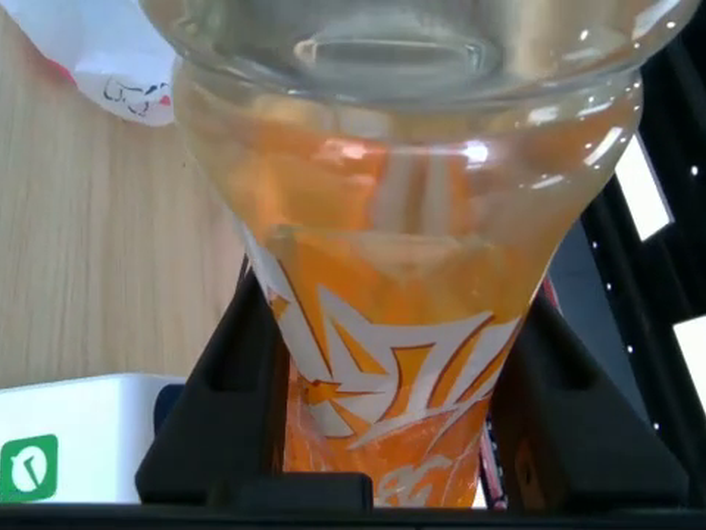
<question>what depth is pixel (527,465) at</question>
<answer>Roughly 7.8 centimeters from the viewpoint.</answer>
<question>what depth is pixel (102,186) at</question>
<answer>Roughly 25.7 centimeters from the viewpoint.</answer>
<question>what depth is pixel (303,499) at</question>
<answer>Roughly 6.2 centimeters from the viewpoint.</answer>
